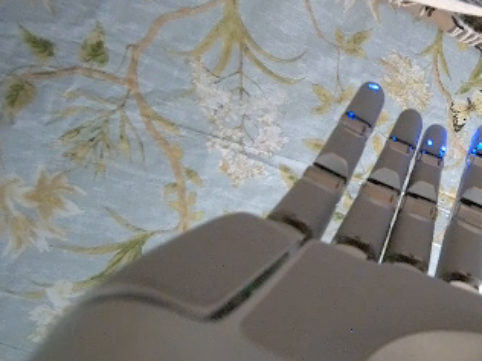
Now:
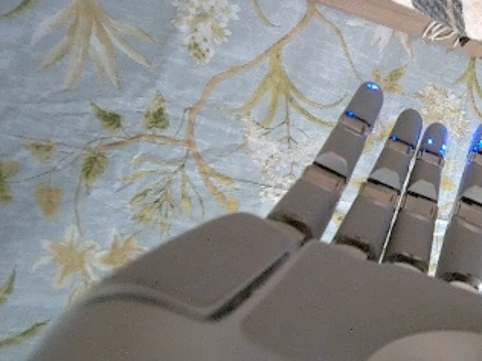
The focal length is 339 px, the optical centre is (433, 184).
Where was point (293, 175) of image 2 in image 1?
[243, 129]
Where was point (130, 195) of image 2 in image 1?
[61, 130]
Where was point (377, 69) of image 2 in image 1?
[340, 29]
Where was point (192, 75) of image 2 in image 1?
[138, 10]
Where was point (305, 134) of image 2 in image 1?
[259, 87]
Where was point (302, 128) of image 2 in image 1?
[256, 81]
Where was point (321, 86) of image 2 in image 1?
[279, 39]
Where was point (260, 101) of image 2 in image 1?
[211, 47]
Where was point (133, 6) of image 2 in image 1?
out of view
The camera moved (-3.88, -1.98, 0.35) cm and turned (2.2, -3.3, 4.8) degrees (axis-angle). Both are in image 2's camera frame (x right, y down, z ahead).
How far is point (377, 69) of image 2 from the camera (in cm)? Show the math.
Same point in image 1: (340, 29)
Lens distortion: small, but non-square pixels can throw off triangulation
Estimated depth ≈ 50.3 cm
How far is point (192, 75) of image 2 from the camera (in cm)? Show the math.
Same point in image 1: (138, 10)
Lens distortion: small, but non-square pixels can throw off triangulation
Estimated depth ≈ 43.0 cm
